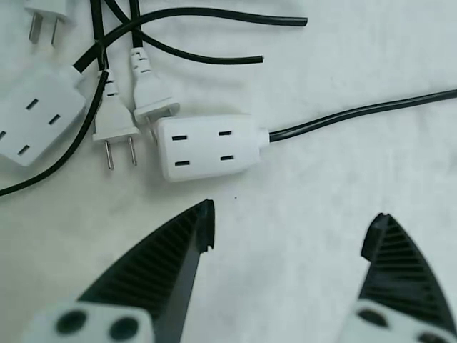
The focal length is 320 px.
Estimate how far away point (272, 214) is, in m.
0.183
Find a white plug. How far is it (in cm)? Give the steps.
Location: (211, 146)
Edges: (159, 150), (268, 138)
Apparent span = √((268 - 159)² + (150 - 138)²) = 110 px
True span ≈ 5.8 cm
Distance = focal length · true span / apparent span = 320 · 5.8 / 110 = 16.9 cm
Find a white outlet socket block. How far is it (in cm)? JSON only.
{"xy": [40, 106], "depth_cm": 15.8}
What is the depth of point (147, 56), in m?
0.181
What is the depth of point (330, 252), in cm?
18.3
